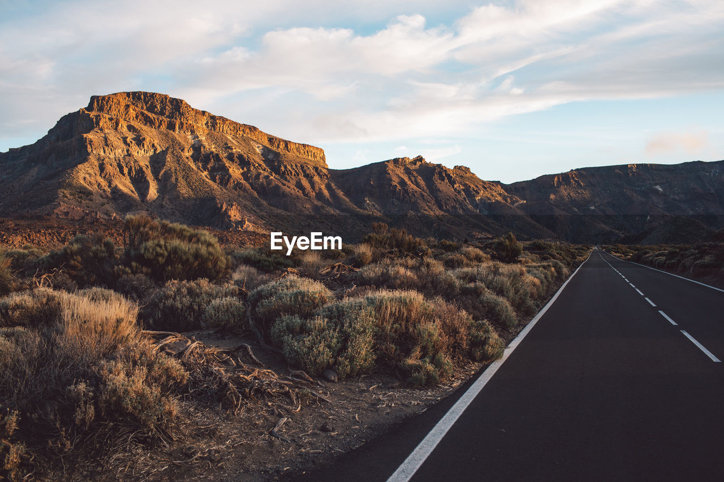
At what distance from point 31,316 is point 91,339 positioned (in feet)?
7.60

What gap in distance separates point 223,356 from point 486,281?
8277 millimetres

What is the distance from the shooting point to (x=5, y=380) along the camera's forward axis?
3.28 meters

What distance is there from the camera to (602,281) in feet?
70.1

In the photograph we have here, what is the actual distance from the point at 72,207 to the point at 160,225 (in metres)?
42.3

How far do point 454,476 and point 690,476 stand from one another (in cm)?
173

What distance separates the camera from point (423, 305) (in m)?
6.95

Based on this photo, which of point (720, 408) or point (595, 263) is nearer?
point (720, 408)

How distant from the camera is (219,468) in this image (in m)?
3.19

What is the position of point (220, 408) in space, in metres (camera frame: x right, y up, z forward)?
(-1.38, -1.64, 4.02)

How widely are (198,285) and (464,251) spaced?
15765 mm

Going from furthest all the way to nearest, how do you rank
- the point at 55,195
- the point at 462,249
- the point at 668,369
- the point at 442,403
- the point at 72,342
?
the point at 55,195 → the point at 462,249 → the point at 668,369 → the point at 442,403 → the point at 72,342

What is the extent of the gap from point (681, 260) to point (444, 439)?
108ft

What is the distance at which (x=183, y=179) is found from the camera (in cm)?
7975

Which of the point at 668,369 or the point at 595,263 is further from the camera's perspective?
the point at 595,263

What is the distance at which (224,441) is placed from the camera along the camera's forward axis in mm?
3557

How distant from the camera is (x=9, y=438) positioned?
289 centimetres

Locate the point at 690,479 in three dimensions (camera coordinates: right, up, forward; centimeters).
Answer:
(238, -173, 298)

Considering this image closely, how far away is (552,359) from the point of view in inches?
251

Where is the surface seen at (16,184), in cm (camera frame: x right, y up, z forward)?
(-6156, 1008, 7338)

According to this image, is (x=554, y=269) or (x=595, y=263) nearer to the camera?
(x=554, y=269)

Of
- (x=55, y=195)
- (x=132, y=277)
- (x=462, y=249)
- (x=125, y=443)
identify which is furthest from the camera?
(x=55, y=195)

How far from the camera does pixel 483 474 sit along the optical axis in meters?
3.08
